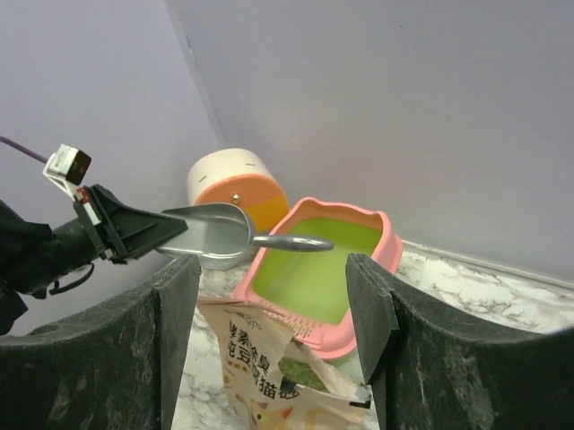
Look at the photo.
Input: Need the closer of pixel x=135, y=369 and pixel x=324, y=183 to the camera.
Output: pixel x=135, y=369
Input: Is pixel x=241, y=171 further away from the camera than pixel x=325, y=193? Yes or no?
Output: no
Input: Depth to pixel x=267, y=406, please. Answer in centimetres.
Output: 48.5
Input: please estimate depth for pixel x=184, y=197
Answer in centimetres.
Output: 99.6
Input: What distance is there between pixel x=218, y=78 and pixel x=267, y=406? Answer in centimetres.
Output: 77.1
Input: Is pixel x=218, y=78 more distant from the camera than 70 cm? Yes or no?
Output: yes
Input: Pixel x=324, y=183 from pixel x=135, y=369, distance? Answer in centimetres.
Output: 86.8
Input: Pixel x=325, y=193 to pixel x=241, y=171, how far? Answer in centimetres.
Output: 26.8
